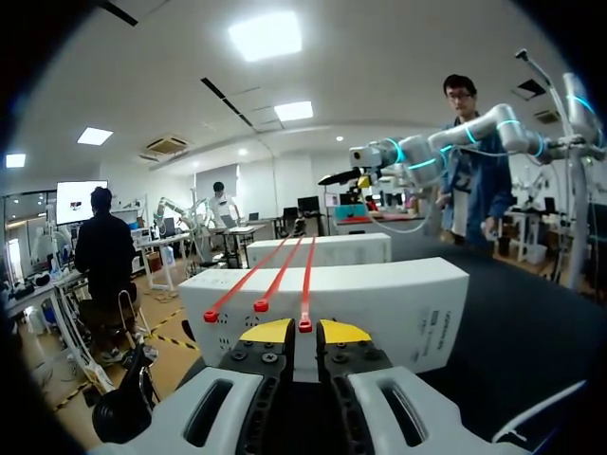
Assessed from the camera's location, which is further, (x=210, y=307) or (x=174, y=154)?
(x=174, y=154)

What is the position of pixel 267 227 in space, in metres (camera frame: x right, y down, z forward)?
(-1.072, -0.195, 5.290)

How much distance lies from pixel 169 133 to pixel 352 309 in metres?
3.949

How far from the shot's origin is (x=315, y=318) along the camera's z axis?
15.2 cm

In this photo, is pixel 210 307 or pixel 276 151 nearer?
pixel 210 307

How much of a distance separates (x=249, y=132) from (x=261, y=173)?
1662mm

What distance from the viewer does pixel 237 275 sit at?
0.201 metres

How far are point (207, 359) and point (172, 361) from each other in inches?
56.17

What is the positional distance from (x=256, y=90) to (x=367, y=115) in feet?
7.107

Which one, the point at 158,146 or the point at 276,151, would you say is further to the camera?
the point at 276,151

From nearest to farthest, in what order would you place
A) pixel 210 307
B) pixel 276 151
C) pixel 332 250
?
pixel 210 307, pixel 332 250, pixel 276 151

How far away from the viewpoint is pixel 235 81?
1827 mm

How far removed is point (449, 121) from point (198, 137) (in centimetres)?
532.2

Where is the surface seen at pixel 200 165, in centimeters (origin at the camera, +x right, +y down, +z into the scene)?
(-297.6, -191.0, 476.2)

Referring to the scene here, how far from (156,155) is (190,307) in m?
4.826

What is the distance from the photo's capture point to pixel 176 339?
1.273 metres

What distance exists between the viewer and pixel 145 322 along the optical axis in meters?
1.203

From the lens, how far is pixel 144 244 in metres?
2.290

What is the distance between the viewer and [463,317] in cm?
21.8

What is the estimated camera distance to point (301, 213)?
4.900m

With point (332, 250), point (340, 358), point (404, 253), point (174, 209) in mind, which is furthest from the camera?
point (174, 209)

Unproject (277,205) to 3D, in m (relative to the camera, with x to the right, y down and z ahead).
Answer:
(-0.815, -0.773, 5.260)

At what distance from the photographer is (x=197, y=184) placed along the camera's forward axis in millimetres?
5426
